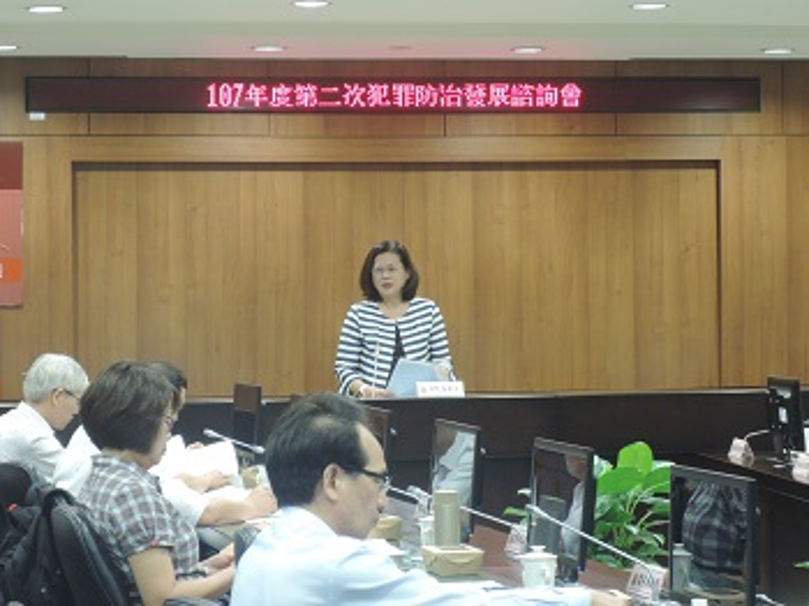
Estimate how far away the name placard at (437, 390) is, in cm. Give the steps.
Edge pixels: (415, 389), (464, 389)
Real span ≈ 20.4 cm
Span in the image = 464 − 415 = 49 px
Focal length ≈ 2800 px
Depth = focal length × real span / span in the image = 2800 × 20.4 / 49 = 1165.7 cm
